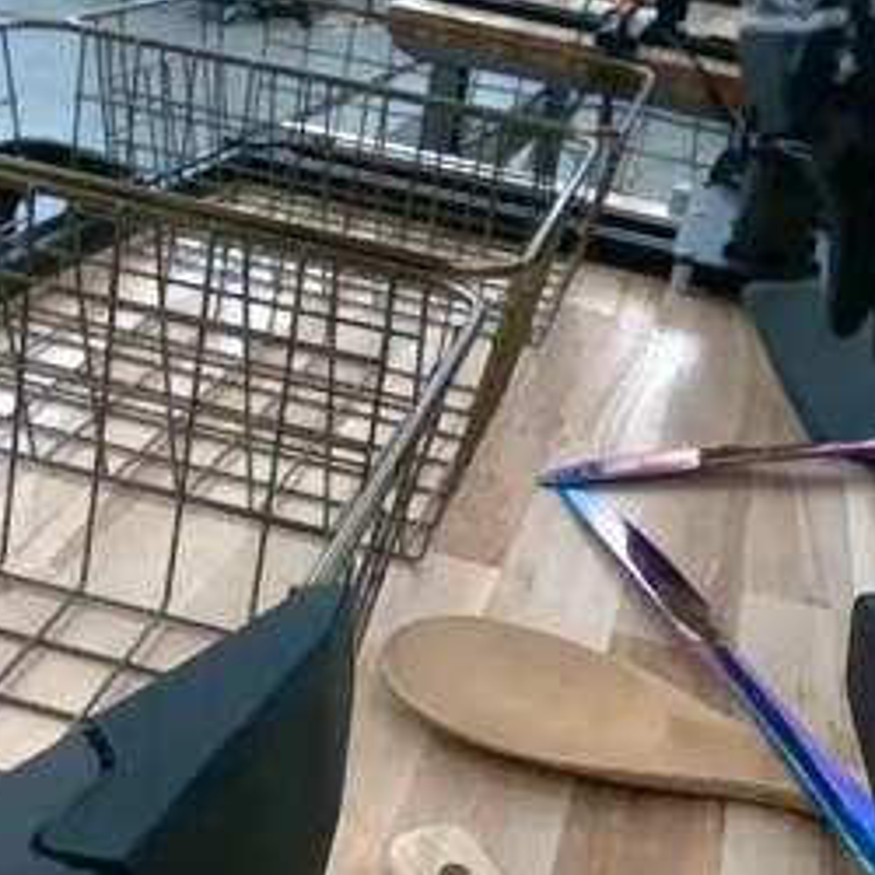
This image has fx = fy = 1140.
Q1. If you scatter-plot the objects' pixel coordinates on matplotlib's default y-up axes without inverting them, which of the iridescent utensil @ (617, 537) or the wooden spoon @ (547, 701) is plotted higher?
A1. The wooden spoon

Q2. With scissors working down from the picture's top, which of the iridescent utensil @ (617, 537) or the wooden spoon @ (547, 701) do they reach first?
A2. The iridescent utensil

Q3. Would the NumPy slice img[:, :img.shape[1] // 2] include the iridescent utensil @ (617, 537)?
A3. No

